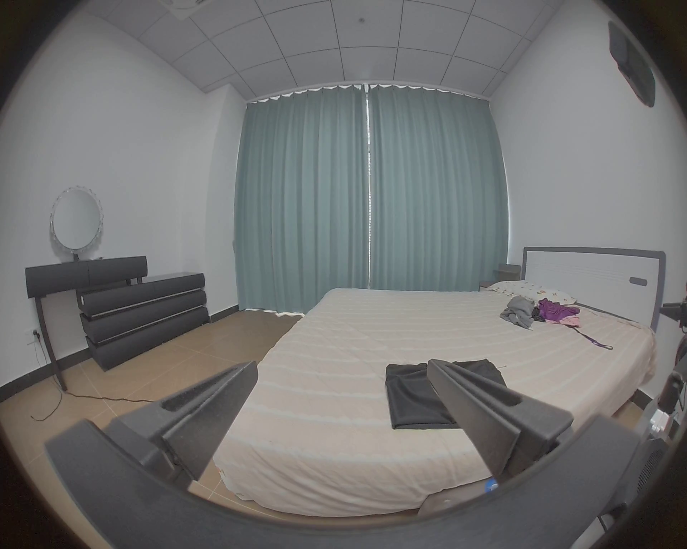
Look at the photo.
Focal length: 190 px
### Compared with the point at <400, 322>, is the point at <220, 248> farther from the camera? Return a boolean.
True

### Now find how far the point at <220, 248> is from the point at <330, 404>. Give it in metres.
It's about 2.11 m.

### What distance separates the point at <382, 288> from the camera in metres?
Maybe 1.95 m.

